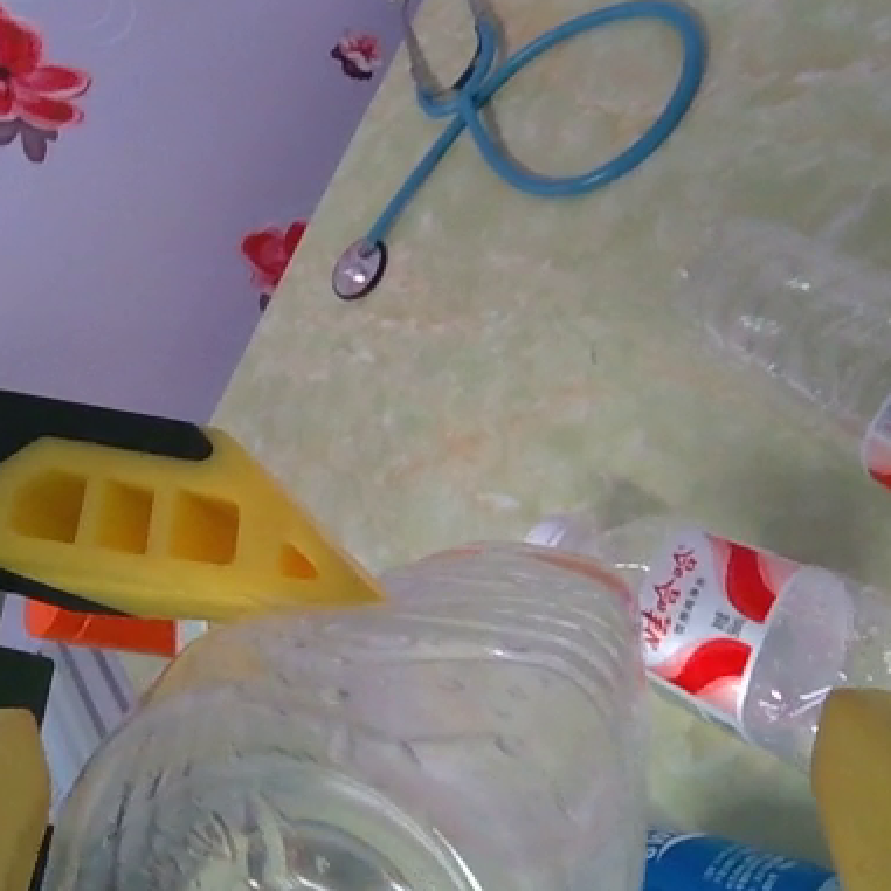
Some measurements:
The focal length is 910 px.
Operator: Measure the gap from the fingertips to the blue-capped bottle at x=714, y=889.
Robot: 23.9 cm.
